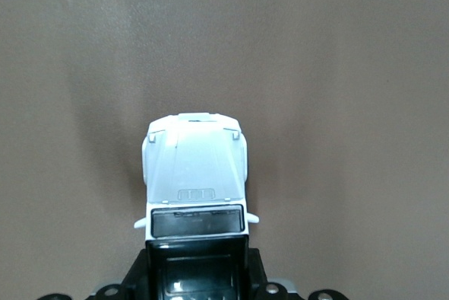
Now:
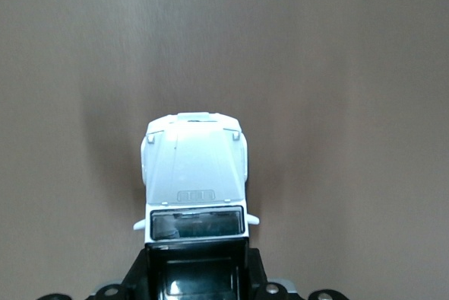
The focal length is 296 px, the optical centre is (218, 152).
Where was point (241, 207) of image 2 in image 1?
moved
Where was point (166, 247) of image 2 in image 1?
moved
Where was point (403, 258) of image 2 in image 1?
out of view
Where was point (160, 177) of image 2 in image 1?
moved
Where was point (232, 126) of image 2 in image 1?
moved
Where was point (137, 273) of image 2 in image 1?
on the gripper
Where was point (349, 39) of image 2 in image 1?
[345, 249]
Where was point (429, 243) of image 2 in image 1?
out of view
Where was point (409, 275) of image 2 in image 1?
out of view
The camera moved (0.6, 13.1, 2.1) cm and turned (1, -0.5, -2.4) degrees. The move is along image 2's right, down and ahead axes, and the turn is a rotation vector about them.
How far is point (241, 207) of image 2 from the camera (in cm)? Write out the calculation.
In image 1: it moved, so can't triangulate
Depth by eye ≈ 13.6 cm
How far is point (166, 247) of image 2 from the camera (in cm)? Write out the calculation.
In image 1: it moved, so can't triangulate
Depth by eye ≈ 12.6 cm
